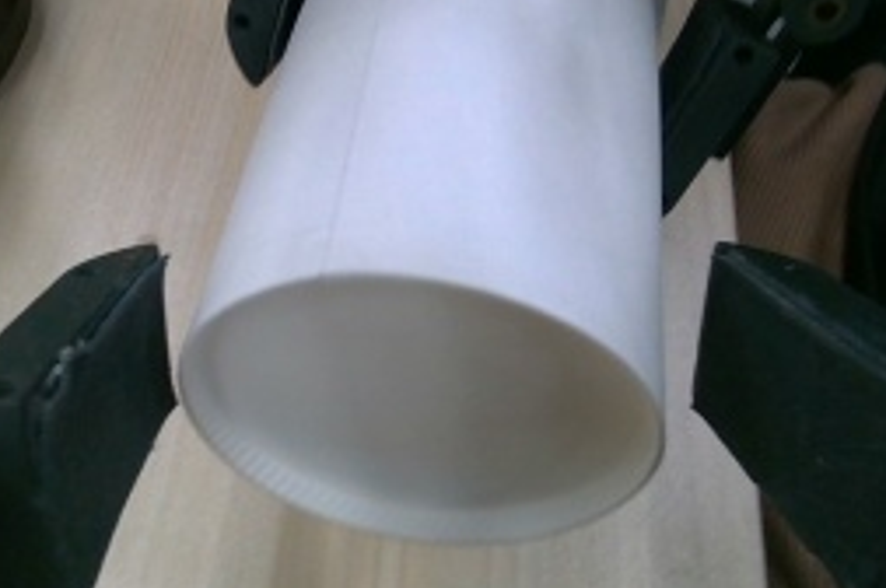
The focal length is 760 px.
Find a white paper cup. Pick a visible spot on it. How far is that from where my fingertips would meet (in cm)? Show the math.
Where the fingertips would meet: at (426, 292), depth ≈ 11.4 cm
White paper cup: at (418, 358), depth ≈ 7.7 cm
Ahead = object depth - fingertip depth = 7.7 - 11.4 = -3.7 cm
Right of the fingertips ≈ -0.4 cm
Down from the fingertips ≈ 0.4 cm
Straight-line distance = √(ahead² + right² + down²) = √((-3.7)² + (-0.4)² + 0.4²) = 3.7 cm
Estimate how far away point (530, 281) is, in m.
0.069
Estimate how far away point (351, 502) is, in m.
0.100
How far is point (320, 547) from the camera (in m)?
0.160
